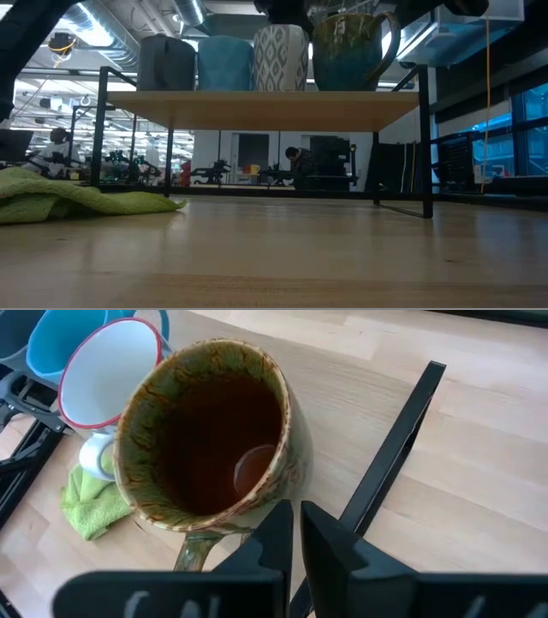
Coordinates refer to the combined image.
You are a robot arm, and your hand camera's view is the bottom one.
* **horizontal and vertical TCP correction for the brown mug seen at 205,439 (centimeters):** left: 6, up: 0
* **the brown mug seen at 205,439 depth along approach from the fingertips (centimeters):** 10
